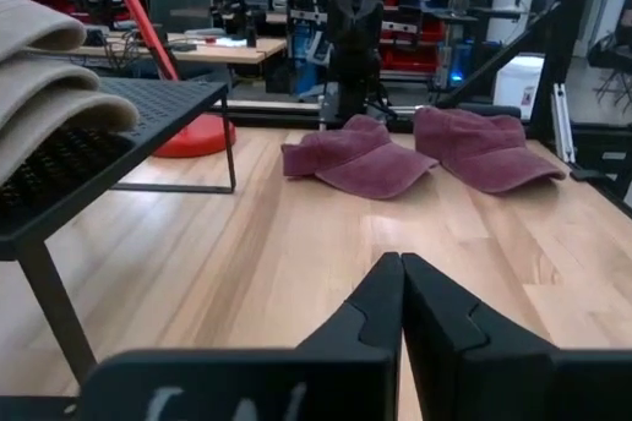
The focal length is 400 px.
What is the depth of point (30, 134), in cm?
17.7
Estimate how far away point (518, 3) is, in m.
4.041
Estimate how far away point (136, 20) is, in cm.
62.2
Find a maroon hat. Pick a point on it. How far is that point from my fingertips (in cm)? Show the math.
Where the fingertips would meet: pixel (404, 273), depth ≈ 11.0 cm
Maroon hat: pixel (477, 143), depth ≈ 58.4 cm
Forward = object depth − fingertip depth = 58.4 − 11.0 = 47.4 cm
Right of the fingertips ≈ 15.2 cm
Down from the fingertips ≈ -10.9 cm
Total distance = √(forward² + right² + down²) = √(47.4² + 15.2² + (-10.9)²) = 51.0 cm
